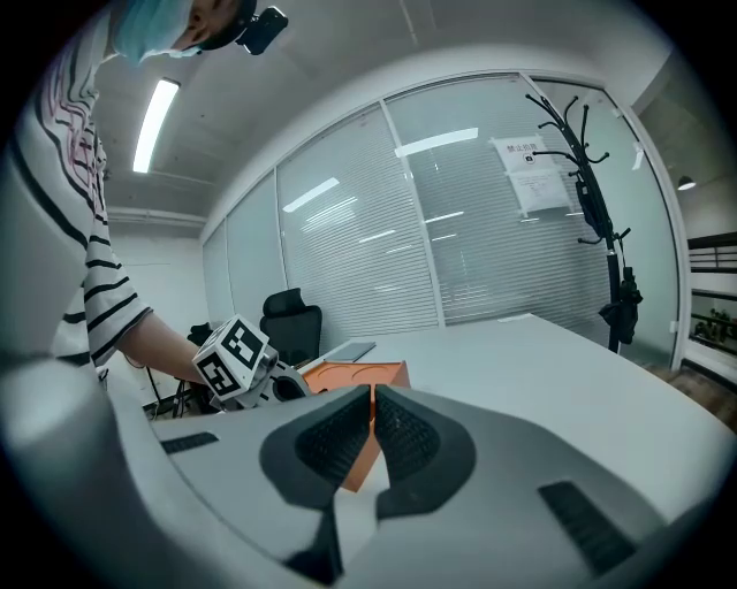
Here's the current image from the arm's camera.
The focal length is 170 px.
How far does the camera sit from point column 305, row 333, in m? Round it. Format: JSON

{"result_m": 1.08}

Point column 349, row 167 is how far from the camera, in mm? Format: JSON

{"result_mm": 1037}

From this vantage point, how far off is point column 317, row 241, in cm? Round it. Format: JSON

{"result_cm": 118}

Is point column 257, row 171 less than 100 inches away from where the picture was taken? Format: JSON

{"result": true}

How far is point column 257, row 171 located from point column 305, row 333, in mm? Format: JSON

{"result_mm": 1834}

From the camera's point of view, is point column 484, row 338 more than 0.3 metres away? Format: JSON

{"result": true}

